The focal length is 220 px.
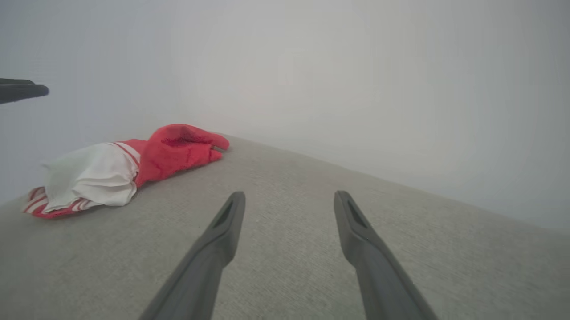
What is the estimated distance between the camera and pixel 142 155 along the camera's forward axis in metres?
0.327

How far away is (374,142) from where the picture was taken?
1.377 feet

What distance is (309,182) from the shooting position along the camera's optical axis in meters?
0.321

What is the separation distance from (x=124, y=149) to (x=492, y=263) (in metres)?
0.474

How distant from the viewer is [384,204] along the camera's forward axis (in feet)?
0.909

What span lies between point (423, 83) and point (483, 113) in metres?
0.094

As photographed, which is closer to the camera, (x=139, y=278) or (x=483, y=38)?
(x=139, y=278)

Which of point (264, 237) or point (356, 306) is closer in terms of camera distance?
point (356, 306)

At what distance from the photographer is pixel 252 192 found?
304 millimetres

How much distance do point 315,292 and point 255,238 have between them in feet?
0.268

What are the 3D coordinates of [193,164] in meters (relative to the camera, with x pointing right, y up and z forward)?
(-0.148, -0.009, 0.362)

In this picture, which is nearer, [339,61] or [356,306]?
[356,306]

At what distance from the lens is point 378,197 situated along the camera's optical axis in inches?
11.37

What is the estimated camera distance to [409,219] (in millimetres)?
252

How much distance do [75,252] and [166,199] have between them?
0.108 metres

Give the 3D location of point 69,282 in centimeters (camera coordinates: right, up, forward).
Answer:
(-21.1, -12.2, 20.7)

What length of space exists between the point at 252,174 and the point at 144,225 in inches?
6.08

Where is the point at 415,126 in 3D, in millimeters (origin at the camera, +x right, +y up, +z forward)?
(222, 56, 371)

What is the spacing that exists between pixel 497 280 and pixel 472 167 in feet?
0.730

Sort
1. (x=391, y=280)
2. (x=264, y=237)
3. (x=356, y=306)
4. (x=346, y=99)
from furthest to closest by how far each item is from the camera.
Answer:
(x=346, y=99), (x=264, y=237), (x=356, y=306), (x=391, y=280)

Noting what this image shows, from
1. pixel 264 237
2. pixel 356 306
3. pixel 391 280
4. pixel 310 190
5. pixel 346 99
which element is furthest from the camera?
pixel 346 99

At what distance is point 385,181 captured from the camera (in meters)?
0.321

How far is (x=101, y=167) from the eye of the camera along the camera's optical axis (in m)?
0.299
